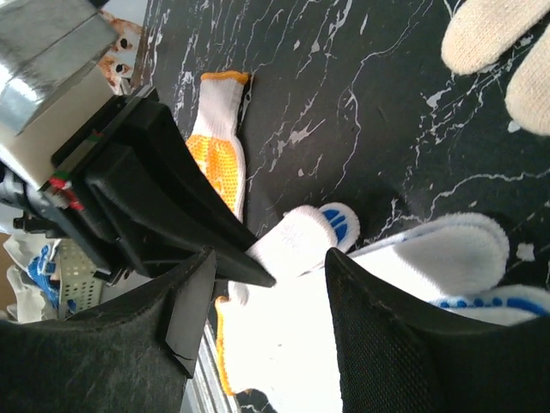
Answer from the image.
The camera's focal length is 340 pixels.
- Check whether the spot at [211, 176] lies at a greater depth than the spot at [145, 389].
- yes
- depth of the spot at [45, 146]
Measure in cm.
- 14 centimetres
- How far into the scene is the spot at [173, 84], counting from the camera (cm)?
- 43 centimetres
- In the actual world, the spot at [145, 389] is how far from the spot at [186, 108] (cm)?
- 37 centimetres
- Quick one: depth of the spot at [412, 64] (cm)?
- 16 centimetres
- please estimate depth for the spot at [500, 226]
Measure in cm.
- 13 centimetres
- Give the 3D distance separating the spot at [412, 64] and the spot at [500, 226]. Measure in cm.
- 9 centimetres
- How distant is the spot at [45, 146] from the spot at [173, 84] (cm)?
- 33 centimetres
